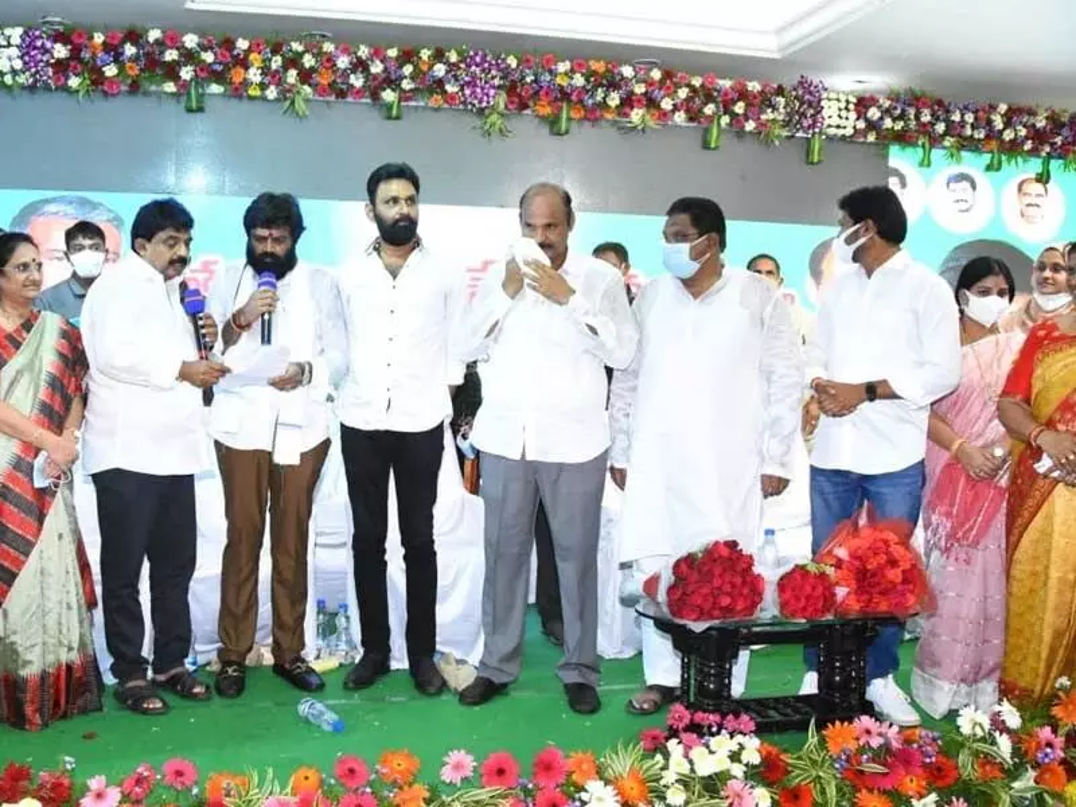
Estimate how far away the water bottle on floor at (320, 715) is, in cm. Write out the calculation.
Edge pixels: (298, 703), (344, 729)
Physical span ~ 17.0 cm
Span in the image = sqrt((344 - 298)**2 + (729 - 703)**2) = 53 px
Focal length ~ 1120 px
Depth = focal length * physical span / span in the image = 1120 * 17.0 / 53 = 359.2 cm
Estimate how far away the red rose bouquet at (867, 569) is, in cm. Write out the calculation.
Edge pixels: (814, 559), (923, 560)
Physical span ~ 32.4 cm
Span in the image = sqrt((923 - 814)**2 + (560 - 559)**2) = 109 px
Depth = focal length * physical span / span in the image = 1120 * 32.4 / 109 = 332.9 cm
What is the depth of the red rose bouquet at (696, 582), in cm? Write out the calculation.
Edge pixels: (642, 587), (764, 587)
Physical span ~ 35.4 cm
Span in the image = 764 - 642 = 122 px
Depth = focal length * physical span / span in the image = 1120 * 35.4 / 122 = 325.0 cm
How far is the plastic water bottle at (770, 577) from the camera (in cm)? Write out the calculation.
Edge pixels: (767, 528), (771, 617)
Physical span ~ 28.7 cm
Span in the image = sqrt((771 - 767)**2 + (617 - 528)**2) = 89 px
Depth = focal length * physical span / span in the image = 1120 * 28.7 / 89 = 361.2 cm
